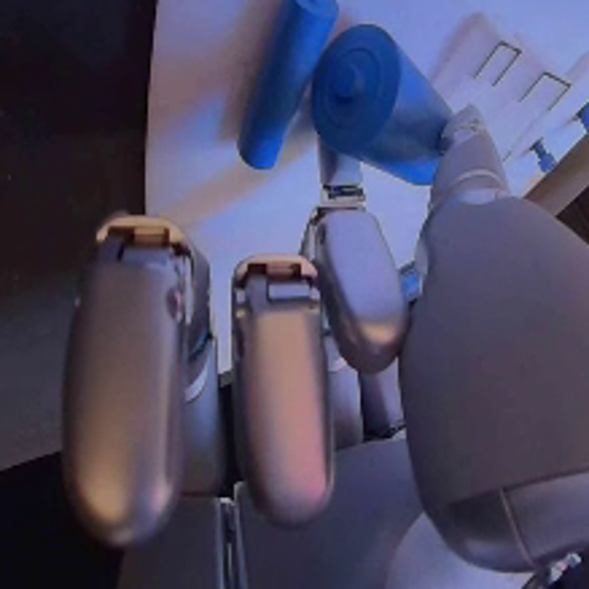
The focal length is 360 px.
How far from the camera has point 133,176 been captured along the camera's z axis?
128 millimetres

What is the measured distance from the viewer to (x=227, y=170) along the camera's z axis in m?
0.142

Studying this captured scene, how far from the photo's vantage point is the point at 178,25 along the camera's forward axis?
0.286 feet

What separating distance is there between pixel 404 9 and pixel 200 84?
71 mm

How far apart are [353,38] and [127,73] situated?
0.222 feet

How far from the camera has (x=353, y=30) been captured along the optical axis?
3.77 inches

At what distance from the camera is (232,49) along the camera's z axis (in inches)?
3.90

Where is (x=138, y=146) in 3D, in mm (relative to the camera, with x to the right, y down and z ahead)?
(-56, -38, 119)

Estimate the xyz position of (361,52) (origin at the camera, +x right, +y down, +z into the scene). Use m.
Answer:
(0.017, -0.056, 0.093)

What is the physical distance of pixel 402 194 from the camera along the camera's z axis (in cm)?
21.2

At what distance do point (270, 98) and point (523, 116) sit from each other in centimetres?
13.3

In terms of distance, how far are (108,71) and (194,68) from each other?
0.026 m

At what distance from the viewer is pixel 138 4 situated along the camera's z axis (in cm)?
8.1

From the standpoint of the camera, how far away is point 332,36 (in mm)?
104

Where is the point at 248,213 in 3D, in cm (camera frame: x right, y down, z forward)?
(-2.2, -2.9, 17.0)

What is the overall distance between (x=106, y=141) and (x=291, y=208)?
92 millimetres

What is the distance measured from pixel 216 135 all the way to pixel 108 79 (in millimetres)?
41

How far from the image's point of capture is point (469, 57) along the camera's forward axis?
122mm
